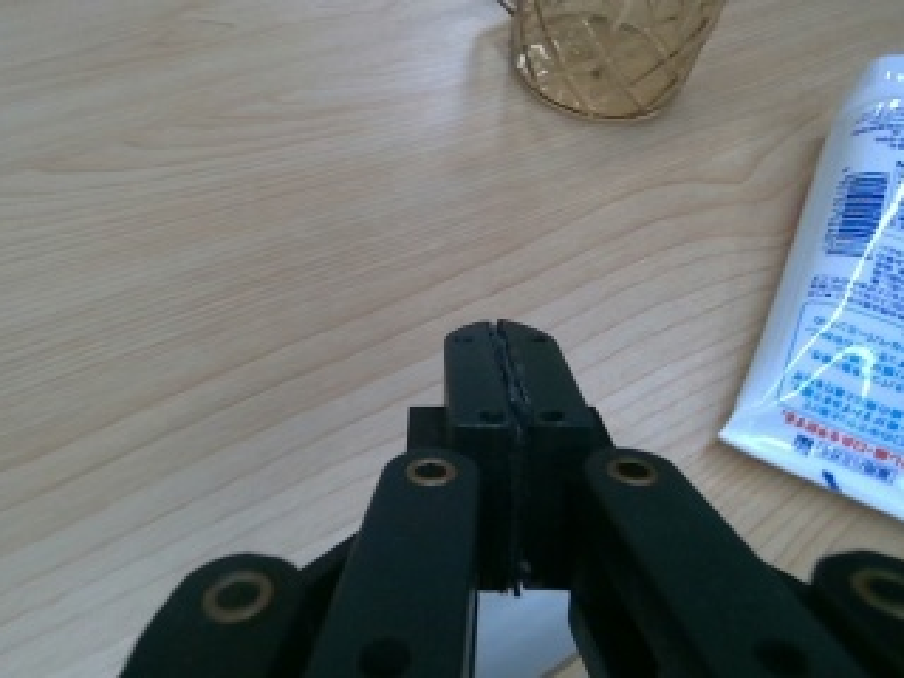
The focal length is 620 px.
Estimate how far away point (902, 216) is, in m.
0.176
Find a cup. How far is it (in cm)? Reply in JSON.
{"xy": [605, 55], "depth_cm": 21.0}
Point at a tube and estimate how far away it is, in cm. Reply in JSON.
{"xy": [871, 266], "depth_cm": 17.2}
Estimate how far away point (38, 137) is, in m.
0.215
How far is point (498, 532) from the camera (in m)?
0.080
